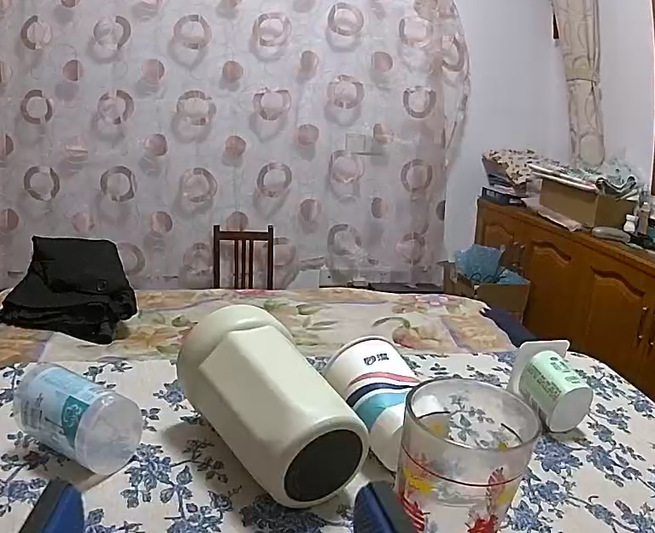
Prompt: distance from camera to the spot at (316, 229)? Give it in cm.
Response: 222.3 centimeters

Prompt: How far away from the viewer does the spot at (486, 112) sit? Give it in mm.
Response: 2280 millimeters

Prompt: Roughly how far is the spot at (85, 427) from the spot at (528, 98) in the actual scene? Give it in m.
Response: 2.488 meters

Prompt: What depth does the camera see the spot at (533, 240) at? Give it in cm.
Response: 199.3 centimeters

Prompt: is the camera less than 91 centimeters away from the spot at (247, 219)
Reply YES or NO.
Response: NO

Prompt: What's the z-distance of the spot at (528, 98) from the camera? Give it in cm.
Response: 230.5 centimeters

